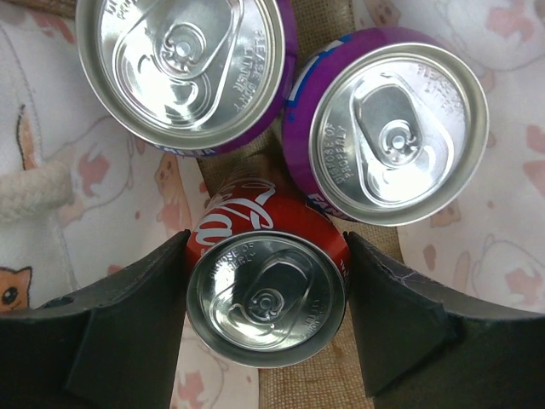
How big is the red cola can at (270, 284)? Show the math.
Actual size ≈ 6.3 cm
Edges: (206, 212), (324, 345)
Apparent size = √((324 − 206)² + (345 − 212)²) = 178 px
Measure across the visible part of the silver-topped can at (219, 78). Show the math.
Actual size ≈ 5.6 cm
Edges: (88, 78), (291, 78)
Apparent size = 291 − 88 = 203 px
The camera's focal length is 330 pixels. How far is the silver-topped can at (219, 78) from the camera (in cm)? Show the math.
Depth = focal length × actual size ÷ apparent size = 330 × 5.6 ÷ 203 = 9.1 cm
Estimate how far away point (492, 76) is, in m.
0.123
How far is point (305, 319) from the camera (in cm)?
11.3
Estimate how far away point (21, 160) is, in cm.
7.5
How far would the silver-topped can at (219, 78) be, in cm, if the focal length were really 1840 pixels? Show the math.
Depth = focal length × actual size ÷ apparent size = 1840 × 5.6 ÷ 203 = 50.8 cm
